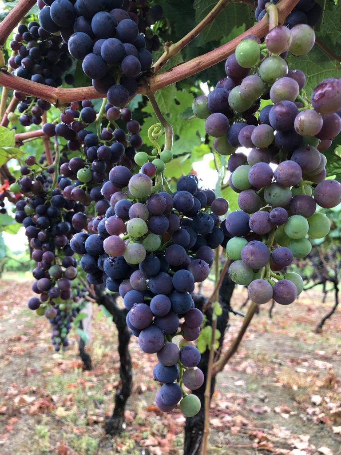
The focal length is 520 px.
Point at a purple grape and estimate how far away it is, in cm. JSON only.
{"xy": [255, 254], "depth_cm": 27.3}
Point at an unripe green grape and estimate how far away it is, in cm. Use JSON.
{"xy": [302, 39], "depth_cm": 27.2}
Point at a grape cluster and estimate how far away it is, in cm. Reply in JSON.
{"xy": [156, 267], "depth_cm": 32.3}
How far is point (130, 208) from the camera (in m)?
0.316
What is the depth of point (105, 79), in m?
0.333
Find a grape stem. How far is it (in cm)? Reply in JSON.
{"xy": [163, 122], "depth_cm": 36.7}
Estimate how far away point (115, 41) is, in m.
0.319
